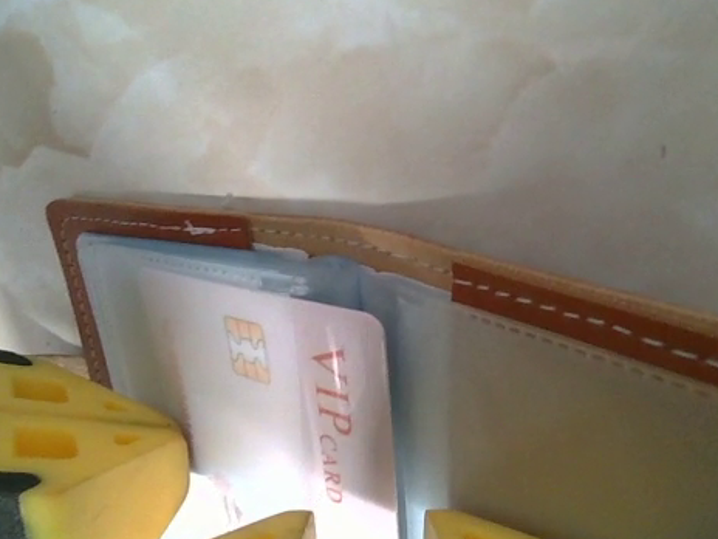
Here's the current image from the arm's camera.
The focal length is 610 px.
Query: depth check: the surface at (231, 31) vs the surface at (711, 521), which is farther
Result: the surface at (231, 31)
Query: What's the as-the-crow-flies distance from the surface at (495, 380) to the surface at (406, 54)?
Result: approximately 1.8 inches
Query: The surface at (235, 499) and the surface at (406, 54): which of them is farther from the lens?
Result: the surface at (235, 499)
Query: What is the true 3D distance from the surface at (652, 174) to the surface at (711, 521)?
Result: approximately 1.7 inches
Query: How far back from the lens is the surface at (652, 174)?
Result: approximately 2.9 inches
